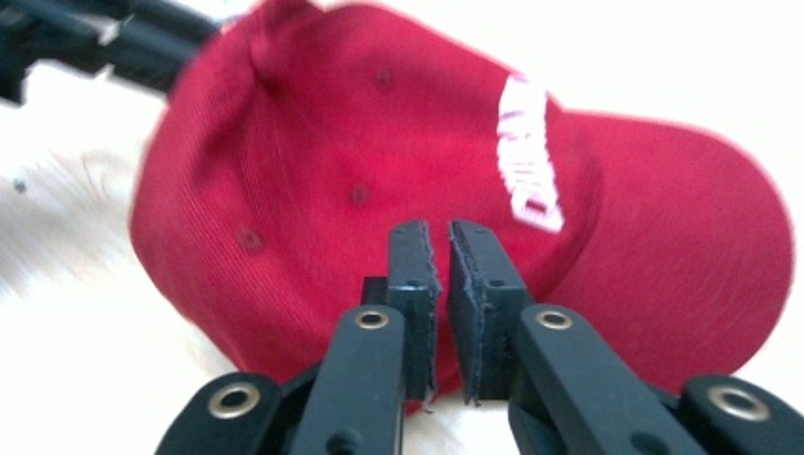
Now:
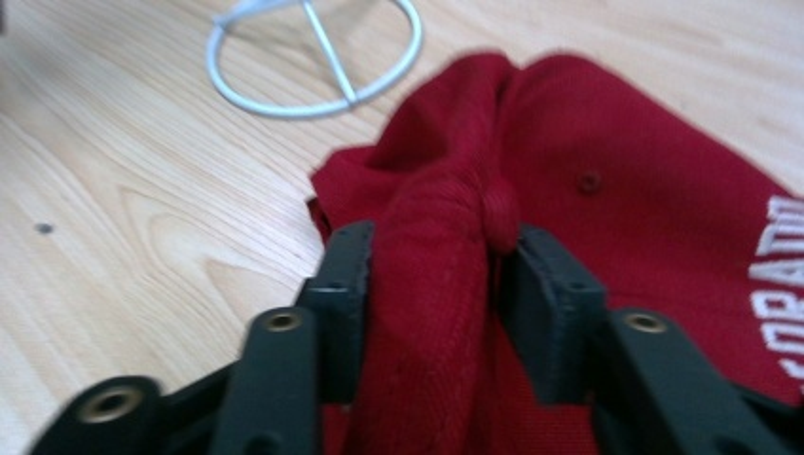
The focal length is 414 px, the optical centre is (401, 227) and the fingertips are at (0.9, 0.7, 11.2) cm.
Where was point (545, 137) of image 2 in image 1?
[348, 54]
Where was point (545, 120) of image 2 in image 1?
[347, 42]
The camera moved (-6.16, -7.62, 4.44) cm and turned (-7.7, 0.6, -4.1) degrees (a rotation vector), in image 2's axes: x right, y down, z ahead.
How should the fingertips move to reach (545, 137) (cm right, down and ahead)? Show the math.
In image 1: (348, 54)
Lens distortion: small
Corrected for the turn = (348, 54) rotated by (7.7, -0.6, 4.1) degrees = (355, -20)
Disparity in x = 355 - 545 = -190 px
Pixels from centre = 355 - 401 = -46 px
Depth = (focal length * move right - pixels from centre * move ahead) / disparity = (414 * (-6.16) - (-46) * 4.44) / (-190) = (-2550.24 - (-204.24)) / (-190) = -2346 / (-190) = 12.3 cm
Right of the camera = (x - centre x) * depth / focal length = (545 - 401) * 12.3 / 414 = 4.3 cm
Down from the camera = (y - centre y) * depth / focal length = (137 - 227) * 12.3 / 414 = -2.7 cm
Offset = (right, down, depth) - fingertips = (4.3, -2.7, 12.3) - (0.9, 0.7, 11.2) = (3.4, -3.4, 1.1) cm
Between the fingers? no
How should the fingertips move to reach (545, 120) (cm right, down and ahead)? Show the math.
In image 1: (347, 42)
Lens distortion: small
Corrected for the turn = (347, 42) rotated by (7.7, -0.6, 4.1) degrees = (355, -34)
Disparity in x = 355 - 545 = -190 px
Pixels from centre = 355 - 401 = -46 px
Depth = (focal length * move right - pixels from centre * move ahead) / disparity = (414 * (-6.16) - (-46) * 4.44) / (-190) = (-2550.24 - (-204.24)) / (-190) = -2346 / (-190) = 12.3 cm
Right of the camera = (x - centre x) * depth / focal length = (545 - 401) * 12.3 / 414 = 4.3 cm
Down from the camera = (y - centre y) * depth / focal length = (120 - 227) * 12.3 / 414 = -3.2 cm
Offset = (right, down, depth) - fingertips = (4.3, -3.2, 12.3) - (0.9, 0.7, 11.2) = (3.4, -3.9, 1.1) cm
Between the fingers? no
